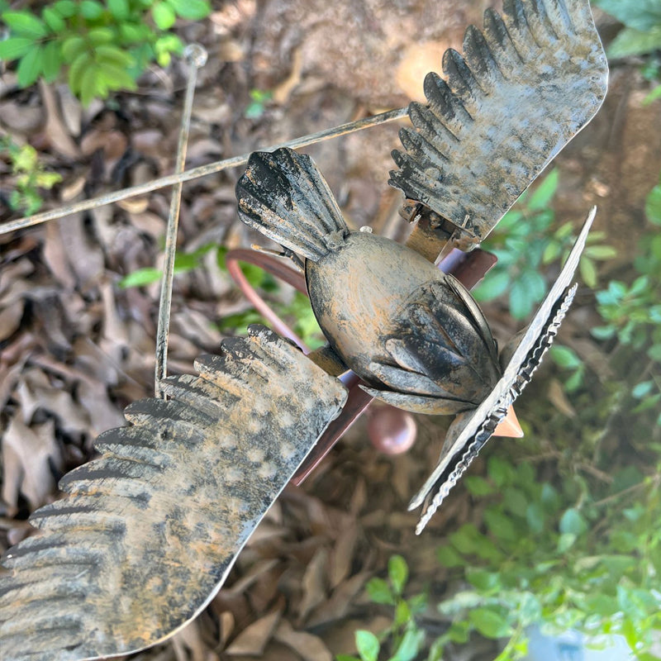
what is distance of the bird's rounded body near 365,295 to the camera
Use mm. 486 millimetres
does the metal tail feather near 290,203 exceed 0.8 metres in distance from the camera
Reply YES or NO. NO
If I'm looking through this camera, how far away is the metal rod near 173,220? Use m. 0.558 metres
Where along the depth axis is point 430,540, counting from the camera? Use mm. 836 millimetres
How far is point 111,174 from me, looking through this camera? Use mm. 796 millimetres
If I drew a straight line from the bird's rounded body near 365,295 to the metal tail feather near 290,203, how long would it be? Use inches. 3.0 inches
